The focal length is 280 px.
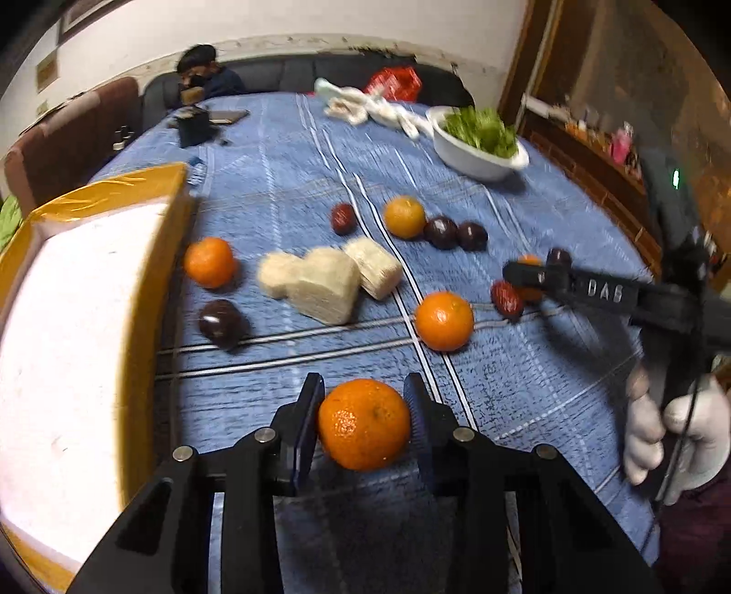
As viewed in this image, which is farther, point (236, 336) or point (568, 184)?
point (568, 184)

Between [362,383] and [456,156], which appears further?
[456,156]

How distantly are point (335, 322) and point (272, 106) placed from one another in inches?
20.37

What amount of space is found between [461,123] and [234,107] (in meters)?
0.44

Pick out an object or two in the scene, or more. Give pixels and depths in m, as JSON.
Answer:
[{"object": "blue cloth", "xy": [526, 411], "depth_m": 0.140}, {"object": "pale blocks", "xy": [327, 283], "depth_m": 0.141}, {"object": "yellow-rimmed tray", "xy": [151, 293], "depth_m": 0.127}, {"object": "orange", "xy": [364, 424], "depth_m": 0.093}]

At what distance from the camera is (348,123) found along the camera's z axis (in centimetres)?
39.2

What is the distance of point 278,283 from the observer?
0.522 feet

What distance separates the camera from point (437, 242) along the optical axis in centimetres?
21.5

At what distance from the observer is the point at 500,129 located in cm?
30.5

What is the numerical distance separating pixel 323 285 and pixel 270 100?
56.4cm

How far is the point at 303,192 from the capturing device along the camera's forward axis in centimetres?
24.2

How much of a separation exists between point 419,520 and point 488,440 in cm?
6.5

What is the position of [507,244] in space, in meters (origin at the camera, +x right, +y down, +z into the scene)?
(0.138, -0.061, 0.242)

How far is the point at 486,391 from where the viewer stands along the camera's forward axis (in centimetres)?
14.8

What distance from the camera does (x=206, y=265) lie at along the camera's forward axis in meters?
0.15

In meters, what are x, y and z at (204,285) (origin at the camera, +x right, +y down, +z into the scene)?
(-0.100, -0.014, 0.154)

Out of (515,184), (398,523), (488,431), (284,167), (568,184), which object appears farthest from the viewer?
(568,184)

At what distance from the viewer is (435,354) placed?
15.9 cm
